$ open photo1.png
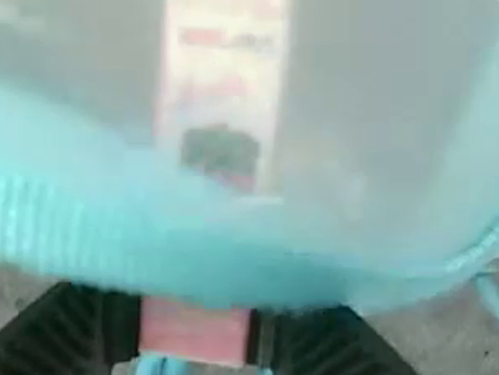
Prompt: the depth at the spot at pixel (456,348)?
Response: 0.205 m

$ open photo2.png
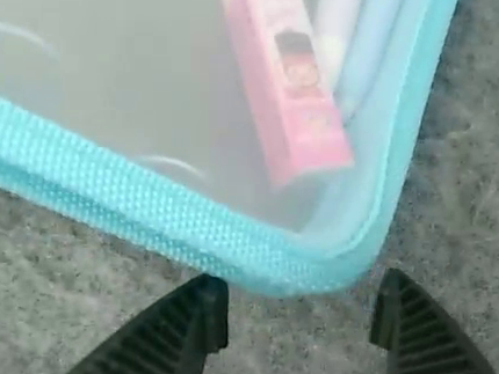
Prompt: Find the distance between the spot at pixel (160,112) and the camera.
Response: 0.170 m

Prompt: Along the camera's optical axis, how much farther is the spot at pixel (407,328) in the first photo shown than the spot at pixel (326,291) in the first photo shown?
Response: 0.084 m

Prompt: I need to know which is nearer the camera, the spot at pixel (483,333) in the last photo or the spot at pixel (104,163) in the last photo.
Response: The spot at pixel (104,163) in the last photo

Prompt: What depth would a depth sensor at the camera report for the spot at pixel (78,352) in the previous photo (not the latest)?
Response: 0.100 m

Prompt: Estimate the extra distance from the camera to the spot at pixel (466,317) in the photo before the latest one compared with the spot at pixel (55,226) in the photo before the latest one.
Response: 0.104 m

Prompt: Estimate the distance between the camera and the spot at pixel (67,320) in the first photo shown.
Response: 0.104 m

